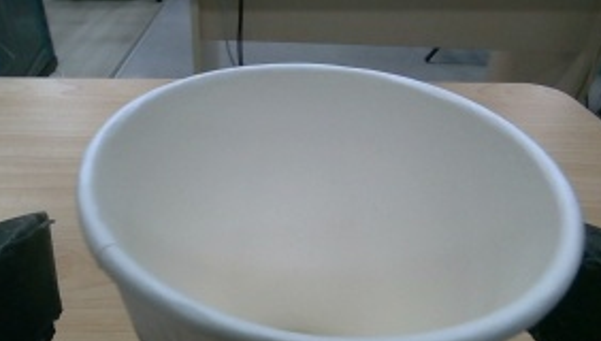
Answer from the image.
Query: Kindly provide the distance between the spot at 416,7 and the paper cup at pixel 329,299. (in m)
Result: 1.407 m
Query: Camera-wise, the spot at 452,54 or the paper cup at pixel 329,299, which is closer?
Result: the paper cup at pixel 329,299
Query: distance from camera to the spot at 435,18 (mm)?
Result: 1429 mm
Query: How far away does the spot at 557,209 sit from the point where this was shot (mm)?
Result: 65 mm
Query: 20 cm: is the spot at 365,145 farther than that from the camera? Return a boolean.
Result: false
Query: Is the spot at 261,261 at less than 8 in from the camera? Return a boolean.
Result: true
